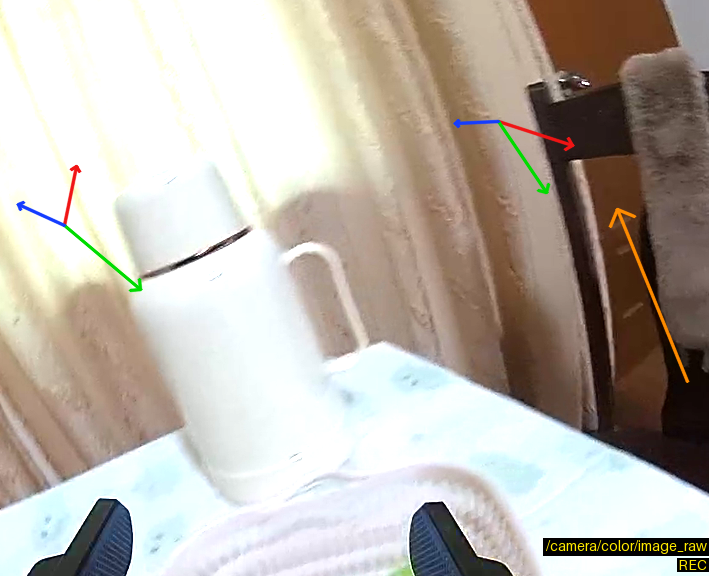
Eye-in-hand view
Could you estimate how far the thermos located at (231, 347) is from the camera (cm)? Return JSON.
{"estimate_cm": 33.8}
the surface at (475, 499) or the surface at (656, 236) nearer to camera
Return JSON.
{"estimate": "surface at (475, 499)"}
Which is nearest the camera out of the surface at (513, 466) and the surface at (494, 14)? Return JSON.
{"estimate": "surface at (513, 466)"}
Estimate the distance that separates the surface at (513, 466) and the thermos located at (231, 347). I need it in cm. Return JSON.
{"estimate_cm": 20.3}
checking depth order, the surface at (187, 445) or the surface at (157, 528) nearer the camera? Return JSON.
{"estimate": "surface at (157, 528)"}
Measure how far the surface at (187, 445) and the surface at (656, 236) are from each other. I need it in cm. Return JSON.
{"estimate_cm": 59.2}
